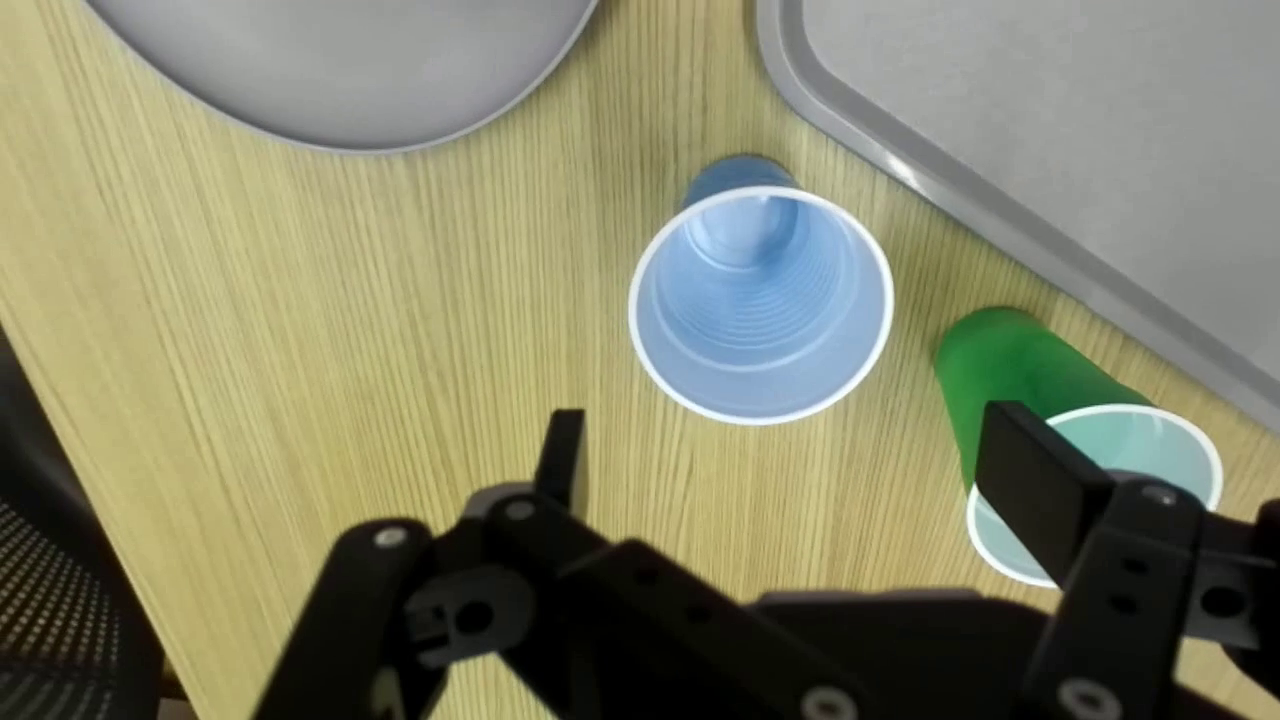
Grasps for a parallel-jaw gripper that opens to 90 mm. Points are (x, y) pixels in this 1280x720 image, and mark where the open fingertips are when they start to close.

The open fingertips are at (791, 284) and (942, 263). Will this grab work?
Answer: Yes

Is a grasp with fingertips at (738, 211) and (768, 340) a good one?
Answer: No

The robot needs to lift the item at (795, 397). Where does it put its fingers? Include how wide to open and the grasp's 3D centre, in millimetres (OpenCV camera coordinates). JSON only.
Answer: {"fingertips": [[753, 208], [758, 125]], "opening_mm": 29, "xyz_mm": [39, -68, 260]}

